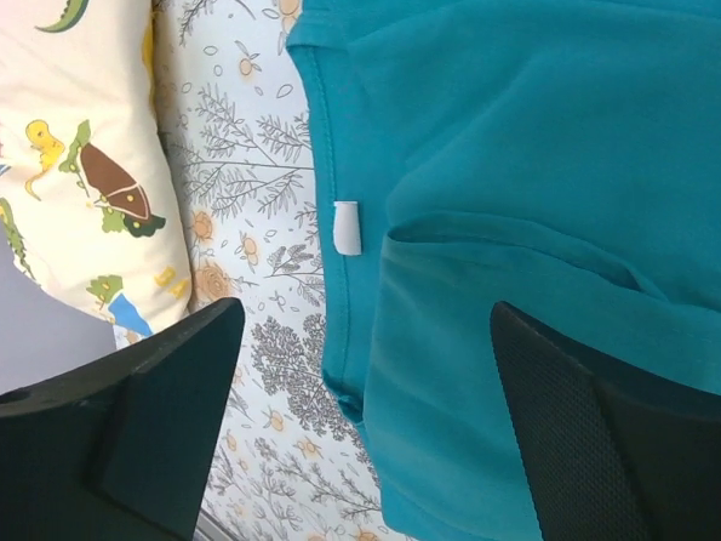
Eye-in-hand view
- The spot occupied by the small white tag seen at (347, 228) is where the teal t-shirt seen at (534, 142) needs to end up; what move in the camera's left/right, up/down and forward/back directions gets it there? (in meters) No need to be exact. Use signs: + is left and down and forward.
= [0.07, 0.03, 0.06]
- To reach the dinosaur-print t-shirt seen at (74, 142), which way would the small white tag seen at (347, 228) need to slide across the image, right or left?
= left
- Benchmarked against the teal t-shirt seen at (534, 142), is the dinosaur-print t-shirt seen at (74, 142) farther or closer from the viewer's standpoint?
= farther
